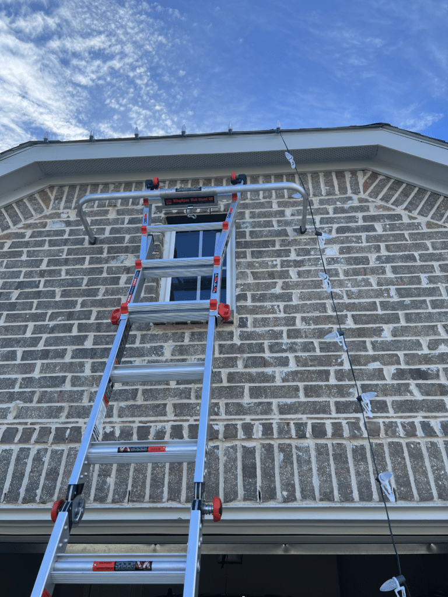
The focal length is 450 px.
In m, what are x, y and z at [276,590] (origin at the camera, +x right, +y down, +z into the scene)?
(0.64, 3.56, 5.53)

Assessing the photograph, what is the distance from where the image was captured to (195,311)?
9.05 ft

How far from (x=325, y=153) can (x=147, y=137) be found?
5.49ft

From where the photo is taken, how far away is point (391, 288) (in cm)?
368

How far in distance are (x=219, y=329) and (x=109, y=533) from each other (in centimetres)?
163

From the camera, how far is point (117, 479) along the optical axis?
2.98 m

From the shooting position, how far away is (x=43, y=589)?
65.0 inches

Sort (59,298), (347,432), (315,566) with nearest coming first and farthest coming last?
(347,432) < (59,298) < (315,566)

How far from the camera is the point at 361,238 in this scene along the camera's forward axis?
13.0 ft

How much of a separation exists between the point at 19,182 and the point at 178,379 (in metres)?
3.12

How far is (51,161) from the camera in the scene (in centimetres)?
435

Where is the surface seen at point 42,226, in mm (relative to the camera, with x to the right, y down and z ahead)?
(-1726, -684, 4320)

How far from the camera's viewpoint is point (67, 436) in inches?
127

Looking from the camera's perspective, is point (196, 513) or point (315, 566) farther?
point (315, 566)

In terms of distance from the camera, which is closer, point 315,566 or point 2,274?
point 2,274

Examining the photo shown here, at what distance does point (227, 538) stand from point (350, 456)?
40.6 inches

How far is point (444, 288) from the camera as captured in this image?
12.0 ft

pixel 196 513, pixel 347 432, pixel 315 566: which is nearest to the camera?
pixel 196 513

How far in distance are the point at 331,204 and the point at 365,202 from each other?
12.1 inches

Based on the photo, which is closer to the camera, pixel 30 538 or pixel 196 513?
pixel 196 513

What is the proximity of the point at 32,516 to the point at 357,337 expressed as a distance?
2591mm

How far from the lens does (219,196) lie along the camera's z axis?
3678 millimetres

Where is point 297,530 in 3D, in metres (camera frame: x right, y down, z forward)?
(0.48, 1.52, 2.98)
